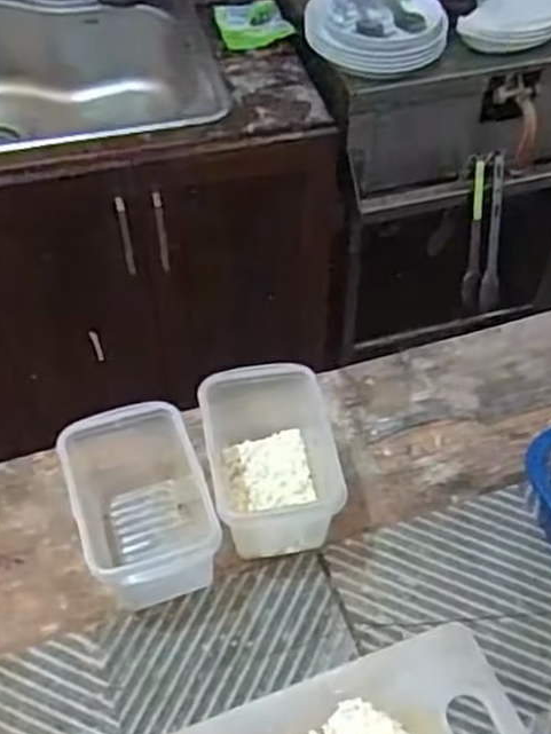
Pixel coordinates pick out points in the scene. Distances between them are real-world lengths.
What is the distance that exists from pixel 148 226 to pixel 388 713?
92.7 cm

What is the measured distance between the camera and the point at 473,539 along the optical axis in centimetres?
71.1

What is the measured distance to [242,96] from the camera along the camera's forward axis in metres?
1.359

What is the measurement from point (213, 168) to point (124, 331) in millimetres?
334

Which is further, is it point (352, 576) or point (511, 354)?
point (511, 354)

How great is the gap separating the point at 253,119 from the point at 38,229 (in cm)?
37.9

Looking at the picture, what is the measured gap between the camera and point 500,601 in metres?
0.668

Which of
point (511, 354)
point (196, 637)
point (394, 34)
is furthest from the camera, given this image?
point (394, 34)

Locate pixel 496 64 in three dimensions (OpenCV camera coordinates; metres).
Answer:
(0.360, -0.485, 1.363)

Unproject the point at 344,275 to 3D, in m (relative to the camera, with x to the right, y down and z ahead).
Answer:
(0.134, -0.174, 1.596)

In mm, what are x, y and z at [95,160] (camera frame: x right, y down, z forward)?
(-271, -308, 1294)

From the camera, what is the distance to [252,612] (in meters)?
0.665

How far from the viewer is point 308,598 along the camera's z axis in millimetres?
675

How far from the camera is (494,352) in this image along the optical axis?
2.813 feet

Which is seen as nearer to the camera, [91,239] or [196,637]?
[196,637]

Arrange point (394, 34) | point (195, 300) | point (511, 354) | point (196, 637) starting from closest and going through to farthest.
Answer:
point (196, 637) → point (511, 354) → point (394, 34) → point (195, 300)

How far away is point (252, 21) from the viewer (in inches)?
57.14

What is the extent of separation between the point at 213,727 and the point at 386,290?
3.984ft

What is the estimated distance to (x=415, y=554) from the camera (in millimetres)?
701

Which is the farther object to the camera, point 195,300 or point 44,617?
point 195,300

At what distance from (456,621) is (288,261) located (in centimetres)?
92.7

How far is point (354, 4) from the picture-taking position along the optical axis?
53.17 inches

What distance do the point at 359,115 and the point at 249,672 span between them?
0.993m
